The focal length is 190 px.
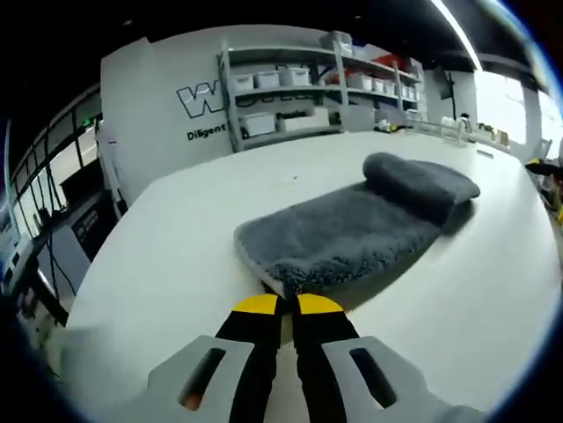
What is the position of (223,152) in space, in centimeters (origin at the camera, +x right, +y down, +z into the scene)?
(-84.4, -80.1, 237.8)

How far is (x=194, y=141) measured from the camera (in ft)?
7.04

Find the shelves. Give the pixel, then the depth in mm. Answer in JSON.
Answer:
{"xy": [290, 97], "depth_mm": 2454}

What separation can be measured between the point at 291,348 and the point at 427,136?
4.591ft

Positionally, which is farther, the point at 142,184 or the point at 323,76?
the point at 323,76

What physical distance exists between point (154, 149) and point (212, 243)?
2.43 m

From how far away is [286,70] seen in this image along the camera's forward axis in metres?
1.78

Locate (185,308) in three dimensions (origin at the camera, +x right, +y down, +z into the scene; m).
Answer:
(-0.098, 0.095, 0.145)

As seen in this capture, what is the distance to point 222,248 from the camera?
0.742 ft

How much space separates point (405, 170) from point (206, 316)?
0.32 metres

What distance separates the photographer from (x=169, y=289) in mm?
167

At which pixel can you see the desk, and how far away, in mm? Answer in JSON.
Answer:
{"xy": [158, 247], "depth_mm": 244}

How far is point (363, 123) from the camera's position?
2132 millimetres

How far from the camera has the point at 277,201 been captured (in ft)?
1.06

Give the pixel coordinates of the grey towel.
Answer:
(352, 233)

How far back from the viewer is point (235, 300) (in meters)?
0.15

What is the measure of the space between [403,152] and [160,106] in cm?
259.0

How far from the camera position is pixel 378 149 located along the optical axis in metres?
0.60

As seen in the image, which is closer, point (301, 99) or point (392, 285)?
point (392, 285)

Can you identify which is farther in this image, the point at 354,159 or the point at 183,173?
the point at 183,173
